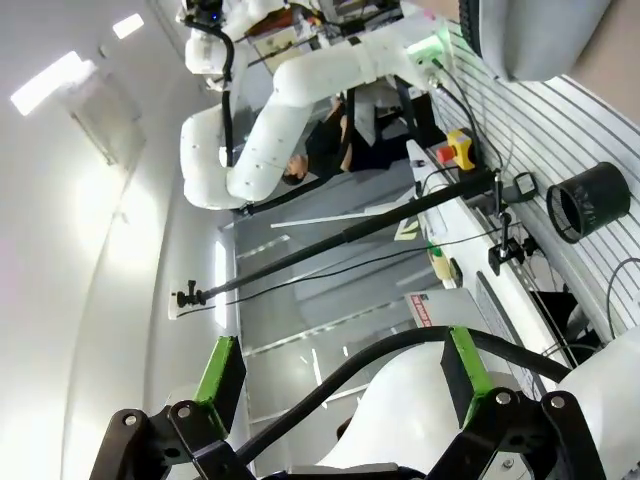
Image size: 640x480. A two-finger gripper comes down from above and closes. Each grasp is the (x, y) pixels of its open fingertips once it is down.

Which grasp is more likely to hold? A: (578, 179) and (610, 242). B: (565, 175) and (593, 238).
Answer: B

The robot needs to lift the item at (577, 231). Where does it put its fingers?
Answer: [[565, 175], [591, 239]]

